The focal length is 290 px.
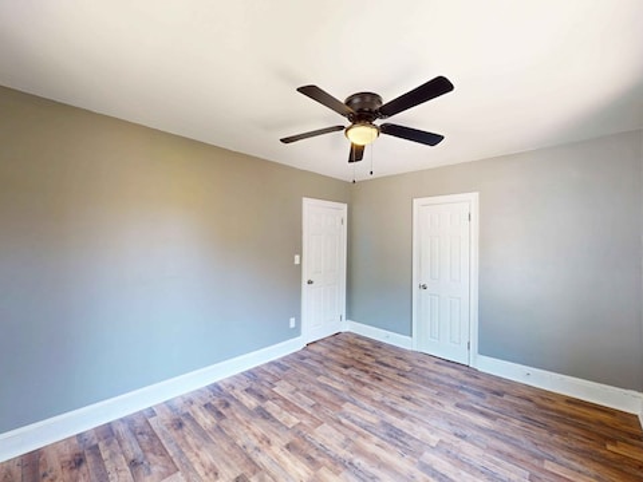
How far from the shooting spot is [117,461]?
73.2 inches

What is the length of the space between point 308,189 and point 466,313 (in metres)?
2.54

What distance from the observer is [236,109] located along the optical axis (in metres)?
2.16

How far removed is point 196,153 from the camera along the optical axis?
2.82 meters

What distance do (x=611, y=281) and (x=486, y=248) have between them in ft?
3.34

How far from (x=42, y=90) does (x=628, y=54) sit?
3.54 m

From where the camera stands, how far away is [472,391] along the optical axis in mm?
2872

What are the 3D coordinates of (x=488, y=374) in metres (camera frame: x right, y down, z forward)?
(1.83, 1.47, 3.25)

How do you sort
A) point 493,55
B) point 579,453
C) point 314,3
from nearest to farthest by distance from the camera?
1. point 314,3
2. point 493,55
3. point 579,453

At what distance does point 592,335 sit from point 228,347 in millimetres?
3525

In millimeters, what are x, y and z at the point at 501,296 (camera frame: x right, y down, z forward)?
(1970, 612, 3247)

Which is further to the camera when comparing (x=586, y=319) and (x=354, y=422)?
(x=586, y=319)

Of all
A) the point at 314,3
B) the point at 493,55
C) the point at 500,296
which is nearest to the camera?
the point at 314,3

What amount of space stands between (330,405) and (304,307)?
1.53 m

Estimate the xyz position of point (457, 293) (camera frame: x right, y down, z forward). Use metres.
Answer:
(1.64, 0.64, 3.57)

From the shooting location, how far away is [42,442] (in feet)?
6.40

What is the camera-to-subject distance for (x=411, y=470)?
73.5 inches

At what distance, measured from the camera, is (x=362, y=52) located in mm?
1527

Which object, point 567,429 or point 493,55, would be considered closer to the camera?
point 493,55

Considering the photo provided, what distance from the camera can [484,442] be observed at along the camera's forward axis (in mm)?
2149

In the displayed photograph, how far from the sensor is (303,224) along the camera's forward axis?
395 centimetres

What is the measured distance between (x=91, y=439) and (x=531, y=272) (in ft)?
13.6

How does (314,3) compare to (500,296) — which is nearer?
(314,3)
